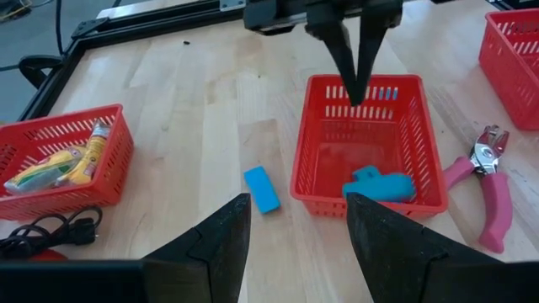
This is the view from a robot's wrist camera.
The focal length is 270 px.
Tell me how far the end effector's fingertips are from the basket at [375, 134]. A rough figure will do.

23 cm

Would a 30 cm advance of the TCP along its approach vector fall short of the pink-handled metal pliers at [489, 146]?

no

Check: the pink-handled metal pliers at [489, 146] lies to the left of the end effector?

no

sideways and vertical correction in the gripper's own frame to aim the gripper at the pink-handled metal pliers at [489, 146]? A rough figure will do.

20 cm right, 3 cm down

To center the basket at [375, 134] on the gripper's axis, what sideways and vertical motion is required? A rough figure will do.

11 cm right, 3 cm down

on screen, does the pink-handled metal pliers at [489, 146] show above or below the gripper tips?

above

